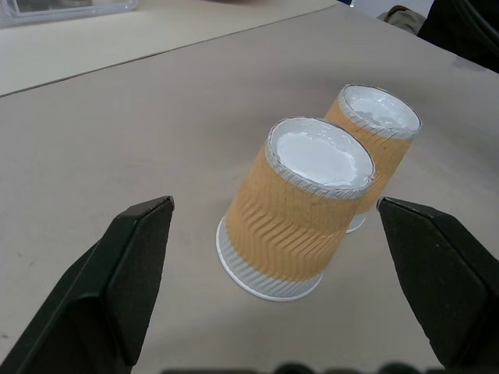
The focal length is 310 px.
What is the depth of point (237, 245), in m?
0.165
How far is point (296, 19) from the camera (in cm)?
51.9
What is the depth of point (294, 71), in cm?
37.5
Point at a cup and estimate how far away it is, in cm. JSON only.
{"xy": [281, 230], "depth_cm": 14.2}
